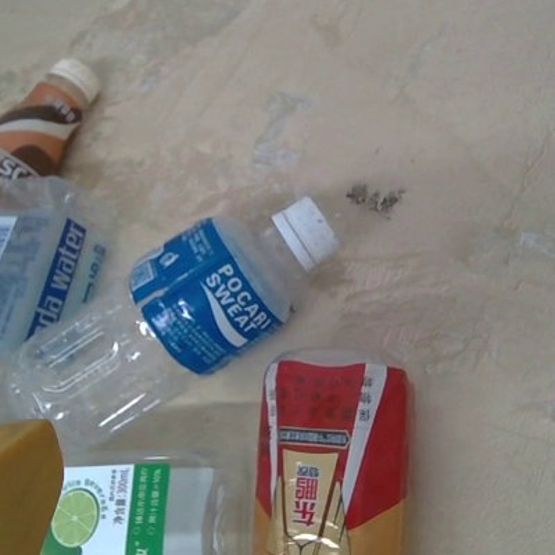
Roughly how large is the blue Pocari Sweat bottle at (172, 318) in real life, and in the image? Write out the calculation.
True span ≈ 15.8 cm
Edge pixels: (21, 415), (325, 221)
Span in pixels = √((325 − 21)² + (415 − 221)²) = 361 px
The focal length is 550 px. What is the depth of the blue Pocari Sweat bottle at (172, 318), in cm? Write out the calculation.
Depth = focal length × true span / span in pixels = 550 × 15.8 / 361 = 24.1 cm
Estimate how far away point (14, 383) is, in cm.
24.1
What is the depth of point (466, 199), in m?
0.280
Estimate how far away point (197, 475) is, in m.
0.225
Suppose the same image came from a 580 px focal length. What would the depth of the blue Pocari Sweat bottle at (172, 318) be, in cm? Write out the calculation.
Depth = focal length × true span / span in pixels = 580 × 15.8 / 361 = 25.4 cm
